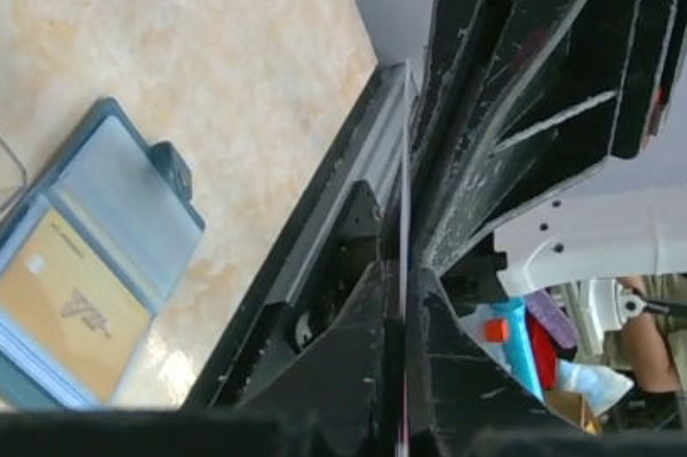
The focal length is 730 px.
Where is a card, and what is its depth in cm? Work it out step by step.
Location: (58, 290)
Edge pixels: (41, 346), (111, 268)
Size in the image = sqrt((111 - 41)**2 + (346 - 268)**2) = 105 px
True size ~ 5.3 cm
Depth = focal length * true size / size in the image = 730 * 5.3 / 105 = 36.8 cm
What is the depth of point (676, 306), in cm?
160.8
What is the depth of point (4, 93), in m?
0.342
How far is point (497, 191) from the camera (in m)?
0.193
